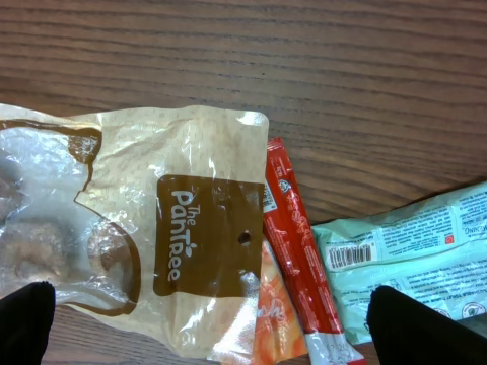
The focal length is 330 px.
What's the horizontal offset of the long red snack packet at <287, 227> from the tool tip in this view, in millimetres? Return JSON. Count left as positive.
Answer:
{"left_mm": -45}
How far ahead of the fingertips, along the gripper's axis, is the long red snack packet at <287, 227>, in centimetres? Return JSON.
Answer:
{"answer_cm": 10.0}
